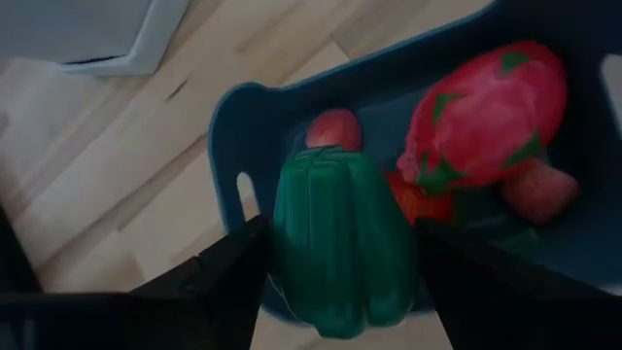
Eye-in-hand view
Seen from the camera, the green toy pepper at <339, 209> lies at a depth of 8.4 centimeters.
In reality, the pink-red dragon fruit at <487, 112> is 4.6 centimeters wide.
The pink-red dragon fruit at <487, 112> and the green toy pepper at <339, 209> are 7.0 centimeters apart.
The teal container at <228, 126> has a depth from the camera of 14.2 centimeters.
